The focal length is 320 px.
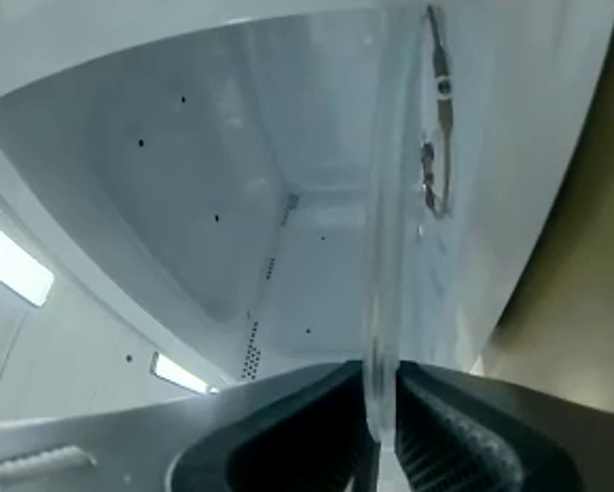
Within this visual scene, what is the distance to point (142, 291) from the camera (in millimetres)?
229

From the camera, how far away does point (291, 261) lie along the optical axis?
378 millimetres

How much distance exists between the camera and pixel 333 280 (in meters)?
0.36

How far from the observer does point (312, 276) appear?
0.36 meters

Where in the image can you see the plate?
(396, 202)

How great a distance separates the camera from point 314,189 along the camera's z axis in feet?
1.49

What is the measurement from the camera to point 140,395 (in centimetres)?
288.5

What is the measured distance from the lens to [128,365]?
2.80 metres
